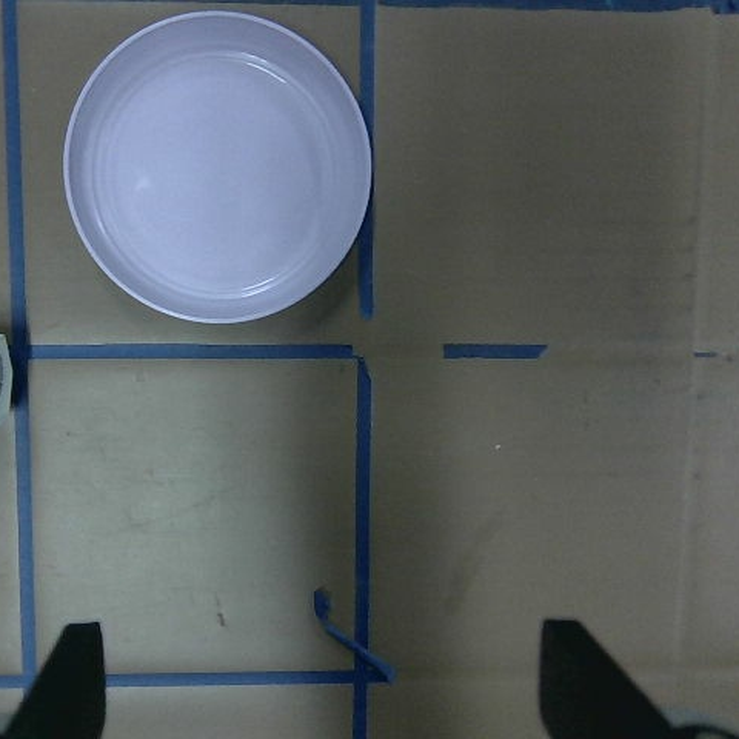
From the fingertips, the distance to the plate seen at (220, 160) comes to 0.38 m.
